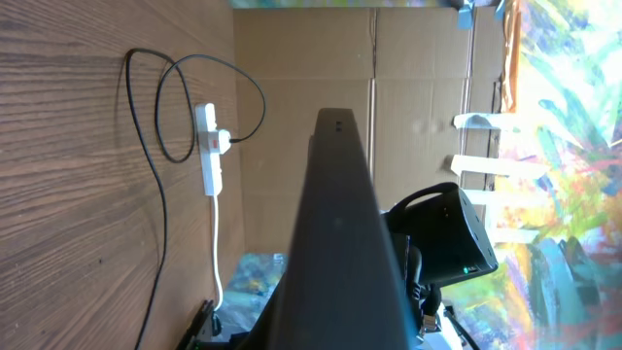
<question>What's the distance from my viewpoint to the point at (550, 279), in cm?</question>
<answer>115</answer>
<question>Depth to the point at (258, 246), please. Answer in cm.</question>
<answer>113</answer>
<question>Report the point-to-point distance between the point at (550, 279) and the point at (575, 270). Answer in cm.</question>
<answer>9</answer>
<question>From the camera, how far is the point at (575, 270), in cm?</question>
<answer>114</answer>
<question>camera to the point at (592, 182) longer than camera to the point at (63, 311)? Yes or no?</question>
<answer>yes</answer>
